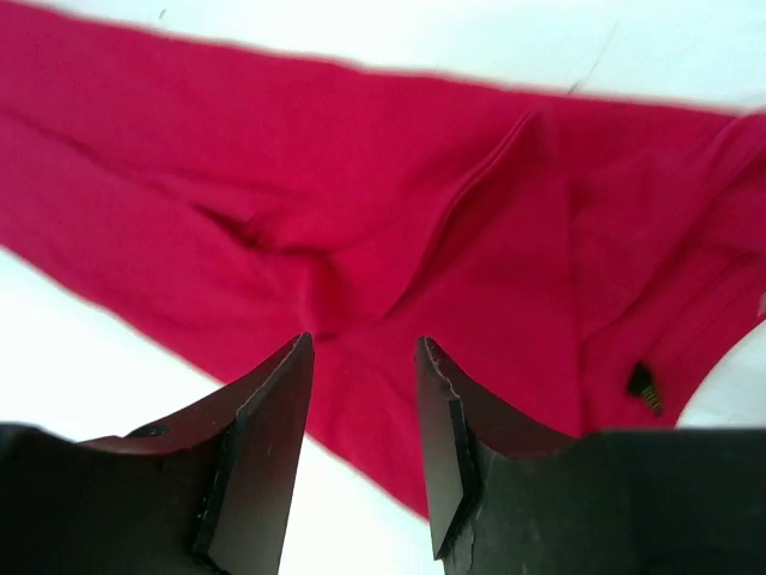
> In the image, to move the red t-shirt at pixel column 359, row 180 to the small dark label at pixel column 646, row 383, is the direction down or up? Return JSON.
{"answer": "down"}
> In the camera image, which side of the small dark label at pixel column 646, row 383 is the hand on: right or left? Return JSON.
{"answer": "left"}
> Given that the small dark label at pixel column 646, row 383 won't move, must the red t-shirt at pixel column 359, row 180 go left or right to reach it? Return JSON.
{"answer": "right"}
